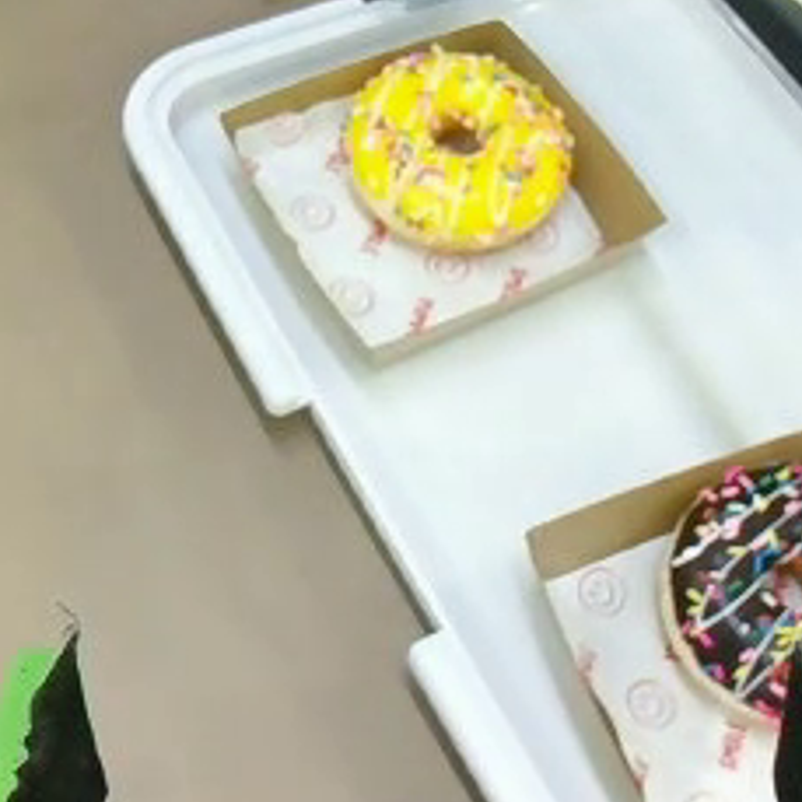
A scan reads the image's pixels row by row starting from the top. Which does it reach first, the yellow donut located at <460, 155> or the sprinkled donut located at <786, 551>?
the yellow donut
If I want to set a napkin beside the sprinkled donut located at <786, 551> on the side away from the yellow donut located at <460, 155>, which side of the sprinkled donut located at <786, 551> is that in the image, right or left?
right
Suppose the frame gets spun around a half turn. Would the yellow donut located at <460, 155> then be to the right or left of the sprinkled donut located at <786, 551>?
right
